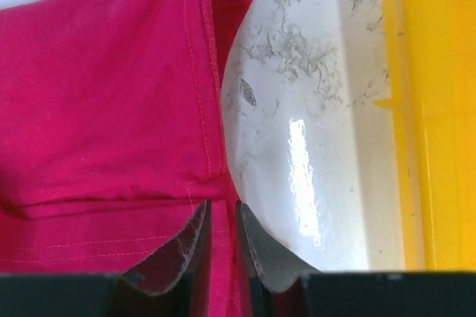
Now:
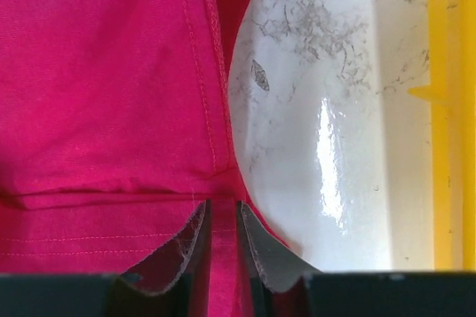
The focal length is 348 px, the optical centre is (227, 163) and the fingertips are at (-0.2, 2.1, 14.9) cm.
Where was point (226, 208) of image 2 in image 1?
[220, 210]
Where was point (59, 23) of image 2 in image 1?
[74, 47]
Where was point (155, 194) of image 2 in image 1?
[155, 200]
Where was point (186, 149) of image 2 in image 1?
[184, 157]
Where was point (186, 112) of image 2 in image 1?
[185, 123]
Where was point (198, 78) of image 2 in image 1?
[197, 93]
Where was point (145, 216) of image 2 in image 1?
[145, 220]
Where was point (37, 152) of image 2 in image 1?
[44, 164]
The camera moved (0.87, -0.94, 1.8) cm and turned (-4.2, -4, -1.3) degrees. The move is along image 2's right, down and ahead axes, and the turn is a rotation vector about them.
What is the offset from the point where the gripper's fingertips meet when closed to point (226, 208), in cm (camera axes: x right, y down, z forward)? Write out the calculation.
Match in image 1: (220, 210)
Lens distortion: small
Corrected for the turn = (220, 210) rotated by (4.2, 4, 1.3) degrees = (244, 184)
Disparity in y = 184 − 208 = -24 px
Pixels from centre = 184 − 163 = 21 px
Depth = (focal length × move down − pixels from centre × move ahead) / disparity = (348 × (-0.94) − 21 × 1.8) / (-24) = (-327.12 − 37.8) / (-24) = -364.92 / (-24) = 15.2 cm
Right of the camera = (x − centre x) × depth / focal length = (226 − 227) × 15.2 / 348 = 0.0 cm
Down from the camera = (y − centre y) × depth / focal length = (208 − 163) × 15.2 / 348 = 2.0 cm
From the fingertips = (right, down, depth) − fingertips = (0.0, 2.0, 15.2) − (-0.2, 2.1, 14.9) = (0.2, -0.1, 0.3) cm
Between the fingers? yes
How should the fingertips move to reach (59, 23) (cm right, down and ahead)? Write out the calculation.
Match in image 1: (74, 47)
Lens distortion: small
Corrected for the turn = (74, 47) rotated by (4.2, 4, 1.3) degrees = (101, 18)
Disparity in x = 101 − 59 = 42 px
Pixels from centre = 101 − 227 = -126 px
Depth = (focal length × move right − pixels from centre × move ahead) / disparity = (348 × 0.87 − (-126) × 1.8) / 42 = (302.76 − (-226.8)) / 42 = 529.56 / 42 = 12.6 cm
Right of the camera = (x − centre x) × depth / focal length = (59 − 227) × 12.6 / 348 = -6.1 cm
Down from the camera = (y − centre y) × depth / focal length = (23 − 163) × 12.6 / 348 = -5.1 cm
From the fingertips = (right, down, depth) − fingertips = (-6.1, -5.1, 12.6) − (-0.2, 2.1, 14.9) = (-5.9, -7.2, -2.3) cm
Between the fingers? no
